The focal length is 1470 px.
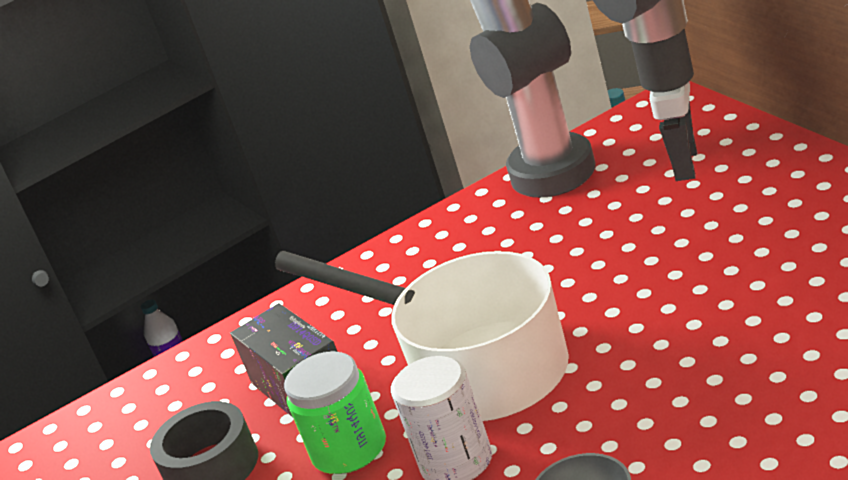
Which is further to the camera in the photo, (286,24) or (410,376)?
(286,24)

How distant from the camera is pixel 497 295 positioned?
161.7 cm

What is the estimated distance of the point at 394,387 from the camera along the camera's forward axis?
1.409 m

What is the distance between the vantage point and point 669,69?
151.4 cm

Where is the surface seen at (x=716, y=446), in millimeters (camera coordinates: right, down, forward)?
(274, 194, 1381)

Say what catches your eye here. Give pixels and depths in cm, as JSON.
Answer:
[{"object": "pot", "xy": [470, 318], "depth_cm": 163.3}]

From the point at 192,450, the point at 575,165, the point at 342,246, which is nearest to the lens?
the point at 192,450

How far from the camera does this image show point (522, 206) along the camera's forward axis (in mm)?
1838

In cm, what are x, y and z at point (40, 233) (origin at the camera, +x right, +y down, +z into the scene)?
(-70.8, -1.2, 271.8)

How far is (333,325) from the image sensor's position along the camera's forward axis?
1.731 meters

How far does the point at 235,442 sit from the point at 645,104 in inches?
30.46

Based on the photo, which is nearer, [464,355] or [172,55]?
[464,355]

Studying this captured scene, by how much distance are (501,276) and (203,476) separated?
38.2 centimetres

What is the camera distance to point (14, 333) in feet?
8.295

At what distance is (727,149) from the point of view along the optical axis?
181.7 centimetres

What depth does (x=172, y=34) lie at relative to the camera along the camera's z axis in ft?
8.716

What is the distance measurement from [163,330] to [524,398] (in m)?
1.467

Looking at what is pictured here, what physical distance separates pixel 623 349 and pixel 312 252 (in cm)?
128.6
